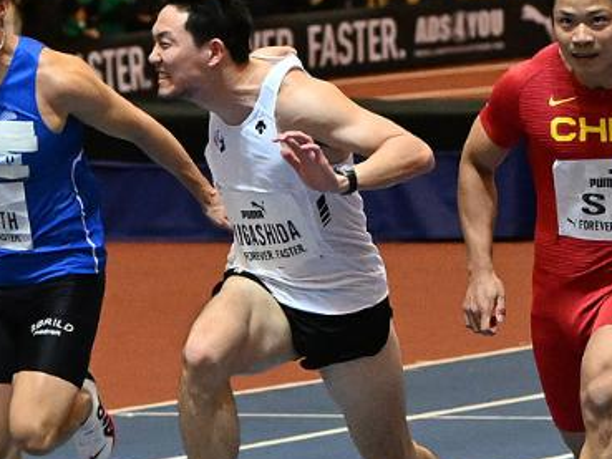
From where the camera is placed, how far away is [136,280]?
21372 millimetres

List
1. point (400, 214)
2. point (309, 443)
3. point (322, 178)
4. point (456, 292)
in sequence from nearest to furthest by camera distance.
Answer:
point (322, 178) < point (309, 443) < point (456, 292) < point (400, 214)

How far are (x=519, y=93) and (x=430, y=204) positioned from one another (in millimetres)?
15559

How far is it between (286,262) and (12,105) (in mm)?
918

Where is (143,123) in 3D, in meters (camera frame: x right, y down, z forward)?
(-0.47, -0.30, 9.10)

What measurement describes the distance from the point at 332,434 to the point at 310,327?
16.5ft

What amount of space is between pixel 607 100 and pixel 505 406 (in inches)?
252

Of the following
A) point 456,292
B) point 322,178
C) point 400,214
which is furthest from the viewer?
point 400,214

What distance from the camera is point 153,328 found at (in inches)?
725

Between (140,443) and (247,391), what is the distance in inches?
79.8

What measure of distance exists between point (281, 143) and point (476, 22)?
1130 inches

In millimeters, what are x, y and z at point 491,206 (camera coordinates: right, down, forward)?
(505, -63, 8612)

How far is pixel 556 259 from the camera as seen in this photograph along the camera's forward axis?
8476 mm

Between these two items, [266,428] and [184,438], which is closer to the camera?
[184,438]

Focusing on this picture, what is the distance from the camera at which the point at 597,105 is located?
837 cm

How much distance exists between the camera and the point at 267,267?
29.0 feet

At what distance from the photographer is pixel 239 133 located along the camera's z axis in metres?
8.72

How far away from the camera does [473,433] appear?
13737 millimetres

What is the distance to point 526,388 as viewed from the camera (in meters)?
15.3

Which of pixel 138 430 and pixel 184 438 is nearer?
pixel 184 438

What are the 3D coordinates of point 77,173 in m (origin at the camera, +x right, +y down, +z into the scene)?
(-0.66, -0.16, 9.12)

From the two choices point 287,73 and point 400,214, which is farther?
point 400,214

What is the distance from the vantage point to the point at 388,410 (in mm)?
8743
